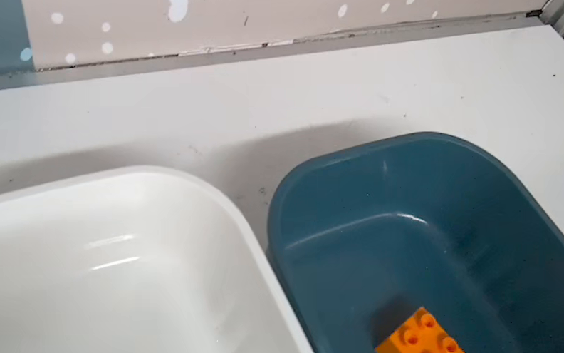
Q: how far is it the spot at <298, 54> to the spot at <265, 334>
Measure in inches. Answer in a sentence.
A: It comes to 10.3 inches.
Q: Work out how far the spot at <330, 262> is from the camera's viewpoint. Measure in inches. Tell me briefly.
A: Maybe 11.9 inches.
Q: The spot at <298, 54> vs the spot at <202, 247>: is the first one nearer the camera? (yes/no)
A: No
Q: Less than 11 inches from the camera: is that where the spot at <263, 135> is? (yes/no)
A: No
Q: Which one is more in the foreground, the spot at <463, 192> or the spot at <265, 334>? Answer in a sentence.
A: That would be the spot at <265, 334>.
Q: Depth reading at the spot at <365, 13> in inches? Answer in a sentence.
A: It's about 19.3 inches away.
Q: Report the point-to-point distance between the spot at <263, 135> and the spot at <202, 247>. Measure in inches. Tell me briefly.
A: approx 4.9 inches
